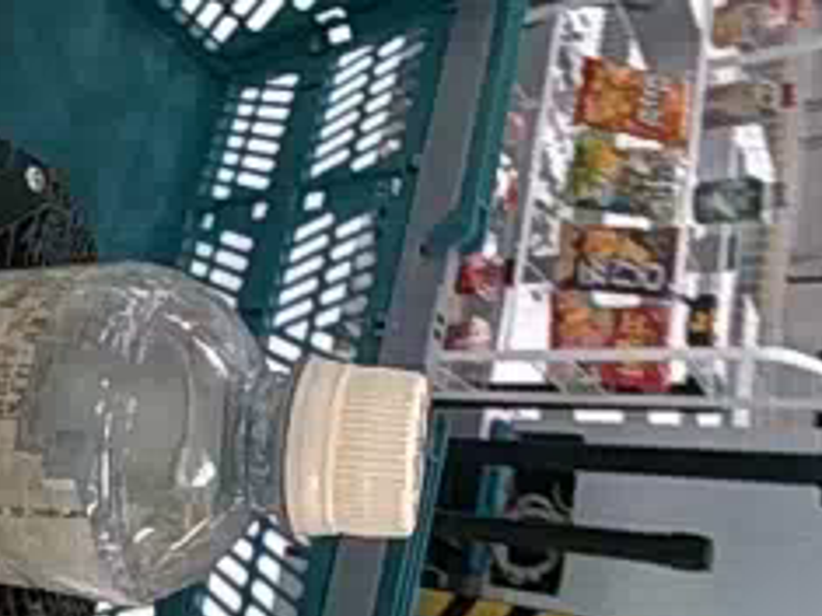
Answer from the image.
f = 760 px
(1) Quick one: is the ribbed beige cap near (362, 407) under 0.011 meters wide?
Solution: nope
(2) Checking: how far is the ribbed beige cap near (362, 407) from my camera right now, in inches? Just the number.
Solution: 5.5
